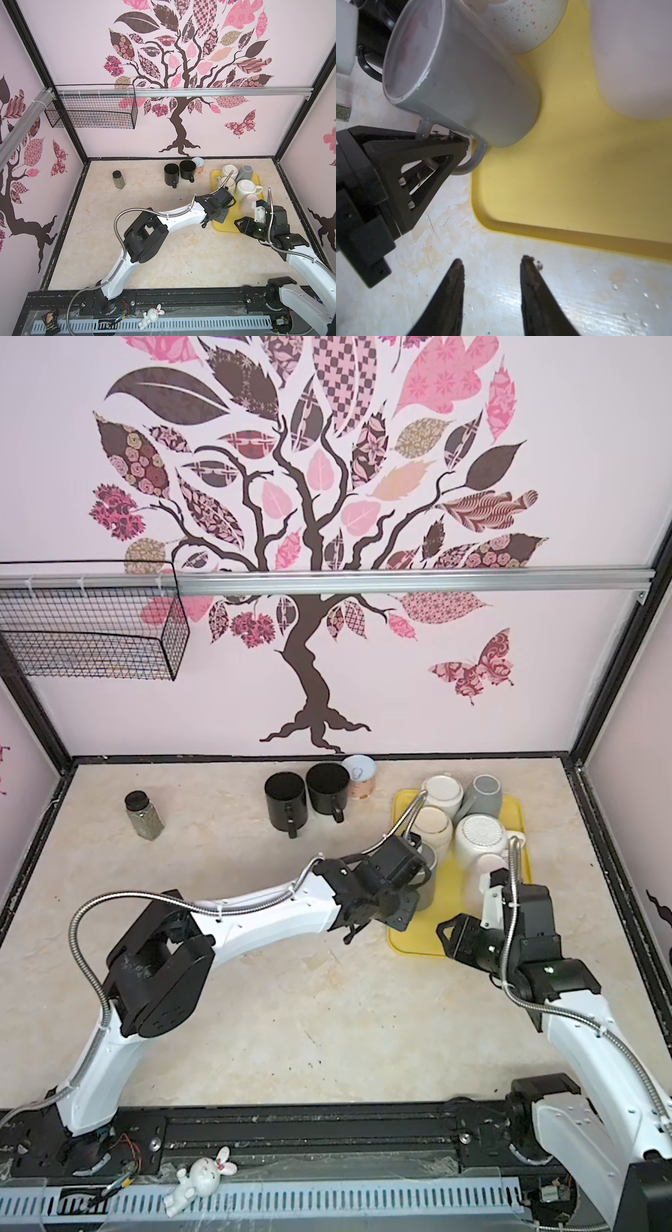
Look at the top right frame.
[request] How far across, left or right, is the grey mug seen at (462, 87) from the jaws?
[reply] 0.017 metres to the left.
[request] How far across, left or right, is the yellow tray seen at (607, 181) from the jaws?
[reply] 0.096 metres to the right.
[request] In the gripper frame, how far must I translate up or down so I'm aligned with the yellow tray seen at (607, 181)?
[reply] 0.004 metres up.
[request] Robot self-check: advance 0.1 metres in gripper direction; still short of the yellow tray seen at (607, 181)? Yes or no?
[reply] No.
[request] What's the range from the camera to the grey mug seen at (462, 87)?
[reply] Approx. 0.125 metres.
